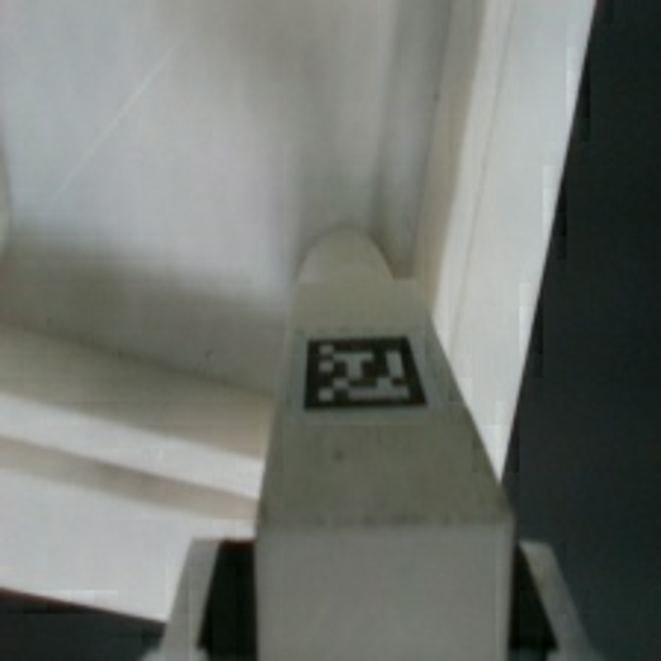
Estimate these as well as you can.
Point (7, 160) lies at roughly 135mm from the camera.
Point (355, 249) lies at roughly 140mm from the camera.
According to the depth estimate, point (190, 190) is 141mm from the camera.
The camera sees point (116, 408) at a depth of 131mm.
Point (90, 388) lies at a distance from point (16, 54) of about 56mm.
